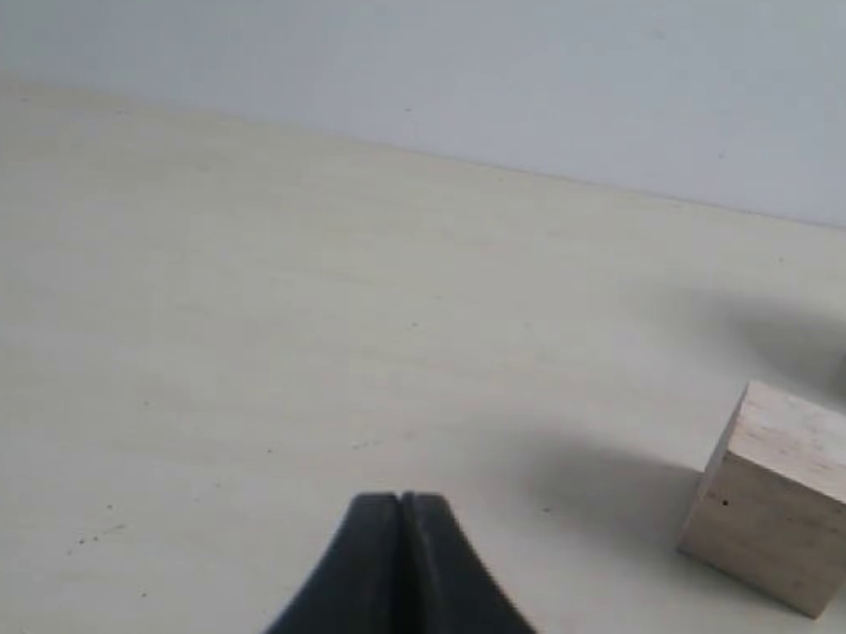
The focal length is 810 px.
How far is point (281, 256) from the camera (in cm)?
50.6
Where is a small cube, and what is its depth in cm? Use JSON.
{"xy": [788, 509], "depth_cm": 30.8}
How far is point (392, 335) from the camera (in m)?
0.453
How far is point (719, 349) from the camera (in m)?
0.486
